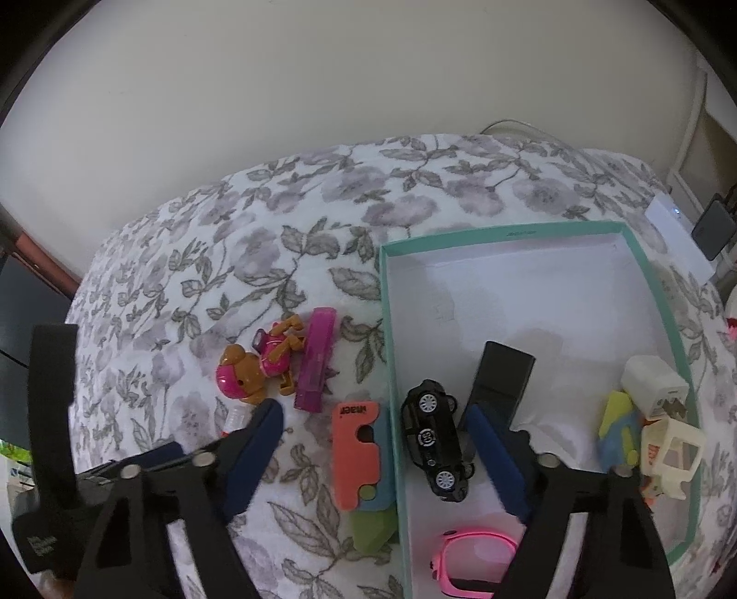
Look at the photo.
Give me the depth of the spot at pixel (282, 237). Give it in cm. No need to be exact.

28 cm

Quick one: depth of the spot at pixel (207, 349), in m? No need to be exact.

0.24 m

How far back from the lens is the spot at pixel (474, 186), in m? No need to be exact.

0.25 m

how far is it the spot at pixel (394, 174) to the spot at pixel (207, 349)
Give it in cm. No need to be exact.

27 cm

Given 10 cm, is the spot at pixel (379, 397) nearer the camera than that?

no

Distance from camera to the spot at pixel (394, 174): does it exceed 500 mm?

no

